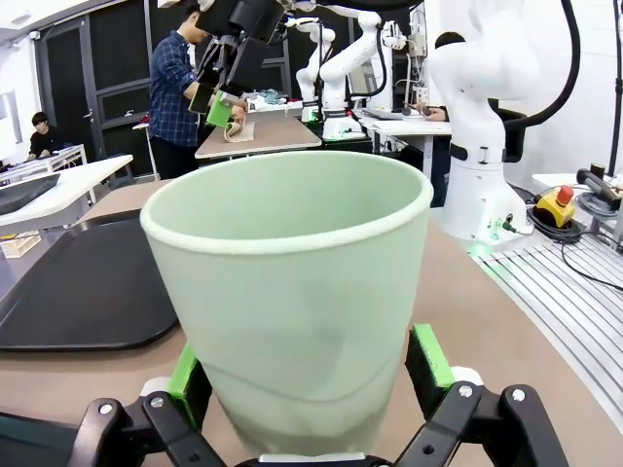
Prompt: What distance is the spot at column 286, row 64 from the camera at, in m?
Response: Maybe 4.094 m.

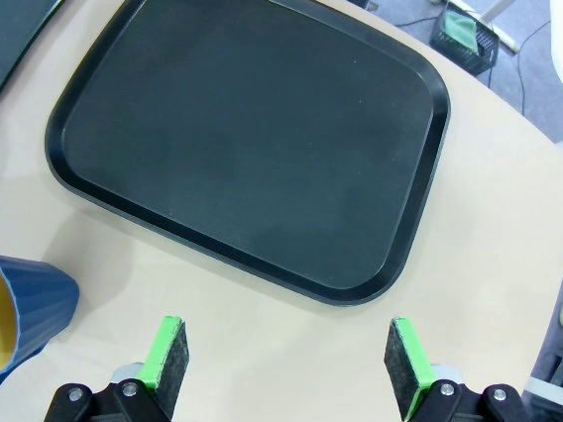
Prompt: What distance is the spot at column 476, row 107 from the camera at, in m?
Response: Maybe 0.361 m.

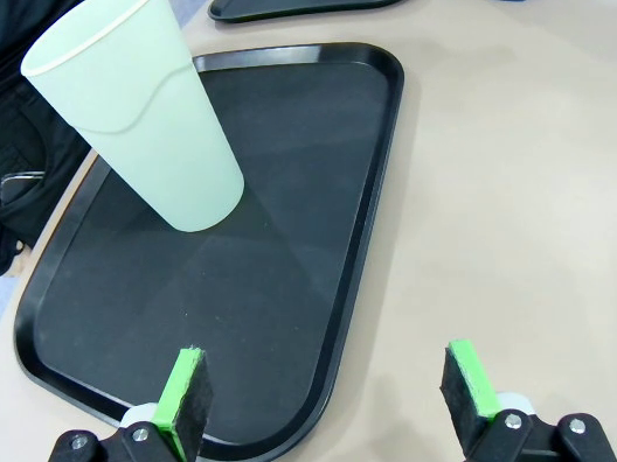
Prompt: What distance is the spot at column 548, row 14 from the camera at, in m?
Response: Maybe 0.345 m.

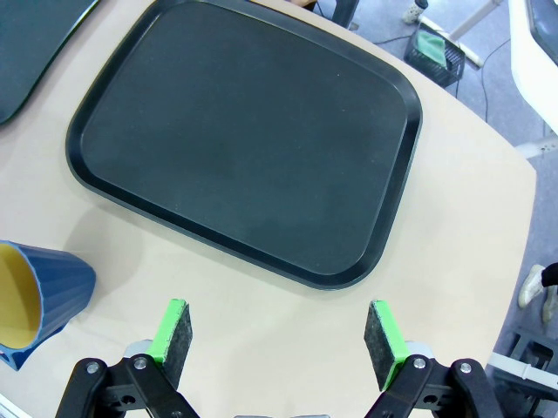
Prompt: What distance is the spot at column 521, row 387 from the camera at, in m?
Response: Maybe 1.164 m.

